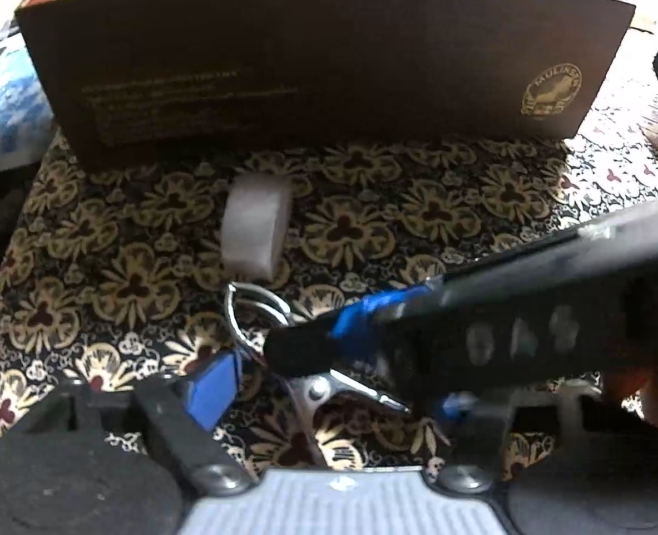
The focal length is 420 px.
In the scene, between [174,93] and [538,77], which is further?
[538,77]

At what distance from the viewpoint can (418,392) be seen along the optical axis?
72 millimetres

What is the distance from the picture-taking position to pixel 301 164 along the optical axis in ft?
0.690

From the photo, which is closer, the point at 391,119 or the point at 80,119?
the point at 80,119

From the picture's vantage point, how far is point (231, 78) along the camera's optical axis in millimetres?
159

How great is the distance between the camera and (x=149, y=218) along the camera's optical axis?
0.186 metres

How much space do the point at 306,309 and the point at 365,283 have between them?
0.028 meters

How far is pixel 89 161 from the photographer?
19.0 centimetres

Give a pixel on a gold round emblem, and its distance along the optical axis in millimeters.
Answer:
[553, 91], 191 millimeters

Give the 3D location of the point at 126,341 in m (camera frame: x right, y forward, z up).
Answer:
(-0.084, 0.155, -0.031)

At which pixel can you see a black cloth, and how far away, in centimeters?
(122, 241), 17.8 centimeters

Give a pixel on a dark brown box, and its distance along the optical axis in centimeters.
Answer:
[322, 69], 16.2 centimeters

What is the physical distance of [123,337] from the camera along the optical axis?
156 millimetres

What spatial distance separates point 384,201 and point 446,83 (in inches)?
2.59

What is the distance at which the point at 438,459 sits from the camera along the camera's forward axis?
0.455ft

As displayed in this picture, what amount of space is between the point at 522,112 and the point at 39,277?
0.269 m

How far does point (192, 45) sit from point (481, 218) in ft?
0.513

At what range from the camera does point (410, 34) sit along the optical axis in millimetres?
149

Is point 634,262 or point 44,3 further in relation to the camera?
point 44,3

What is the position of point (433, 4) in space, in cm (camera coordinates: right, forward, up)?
(4.0, 13.5, 10.3)
